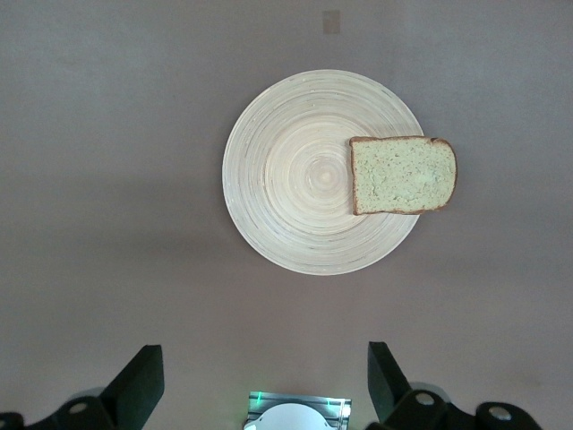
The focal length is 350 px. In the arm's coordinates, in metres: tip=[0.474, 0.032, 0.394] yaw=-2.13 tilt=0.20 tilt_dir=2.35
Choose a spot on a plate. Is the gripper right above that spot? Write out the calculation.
Plate: at (287, 174)
Going straight down, the gripper lands at: (293, 187)
Gap right in the image ≈ -0.009 m
Gap up in the image ≈ 0.022 m
Image right, in the arm's axes = (cos(yaw), sin(yaw)) = (cos(-2.13), sin(-2.13)) = (-0.531, -0.848)
Image up, in the arm's axes = (-sin(yaw), cos(yaw)) = (0.848, -0.531)
Move = gap right · image right + gap up · image up = -0.009 · (-0.531, -0.848) + 0.022 · (0.848, -0.531) = (0.023, -0.004) m
Target = tip + move = (0.474, 0.032) + (0.023, -0.004) = (0.497, 0.028) m
Distance to move = √(0.023² + (-0.004)²) = 0.023 m
Lined up (within 0.02 m)? 0.023 ≥ 0.02, so no
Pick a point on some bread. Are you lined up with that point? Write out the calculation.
Bread: at (406, 174)
Going straight down, the gripper lands at: (293, 187)
Gap right in the image ≈ 0.161 m
Gap up in the image ≈ 0.025 m
Image right, in the arm's axes = (cos(yaw), sin(yaw)) = (cos(-2.13), sin(-2.13)) = (-0.531, -0.848)
Image up, in the arm's axes = (-sin(yaw), cos(yaw)) = (0.848, -0.531)
Move = gap right · image right + gap up · image up = 0.161 · (-0.531, -0.848) + 0.025 · (0.848, -0.531) = (-0.064, -0.150) m
Target = tip + move = (0.474, 0.032) + (-0.064, -0.150) = (0.410, -0.118) m
Distance to move = √((-0.064)² + (-0.150)²) = 0.163 m
Lined up (within 0.02 m)? 0.163 ≥ 0.02, so no
